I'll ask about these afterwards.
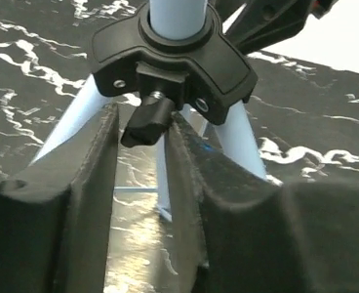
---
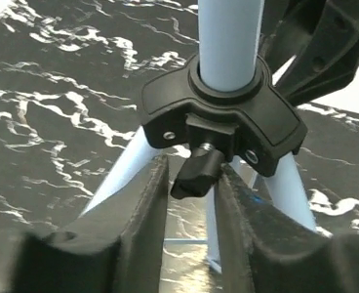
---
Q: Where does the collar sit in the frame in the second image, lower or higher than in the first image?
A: lower
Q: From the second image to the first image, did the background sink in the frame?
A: no
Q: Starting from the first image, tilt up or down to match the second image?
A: up
